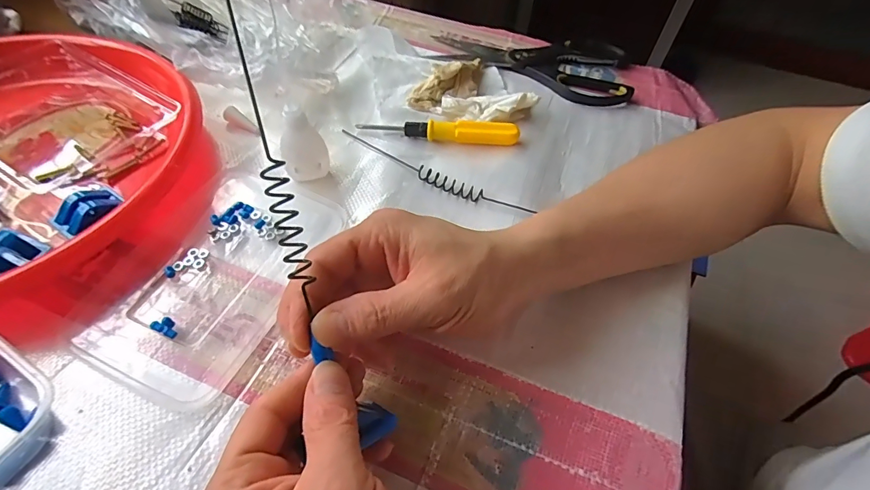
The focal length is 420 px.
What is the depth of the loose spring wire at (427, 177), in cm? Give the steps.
Edge pixels: (341, 131), (535, 214)
Physical size across the line of sight ≈ 17.8 cm
Size in pixels = √((535 - 341)² + (214 - 131)²) = 211 px
Distance = focal length × physical size / size in pixels = 420 × 17.8 / 211 = 35.4 cm
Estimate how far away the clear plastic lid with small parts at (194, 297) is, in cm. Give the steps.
Edge pixels: (315, 194), (128, 387)
Physical size across the line of sight ≈ 18.4 cm
Size in pixels = √((315 - 128)² + (387 - 194)²) = 269 px
Distance = focal length × physical size / size in pixels = 420 × 18.4 / 269 = 28.7 cm
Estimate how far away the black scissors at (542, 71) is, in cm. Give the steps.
Edge pixels: (425, 57), (626, 63)
Physical size across the line of sight ≈ 21.9 cm
Size in pixels = √((626 - 425)² + (63 - 57)²) = 201 px
Distance = focal length × physical size / size in pixels = 420 × 21.9 / 201 = 45.8 cm
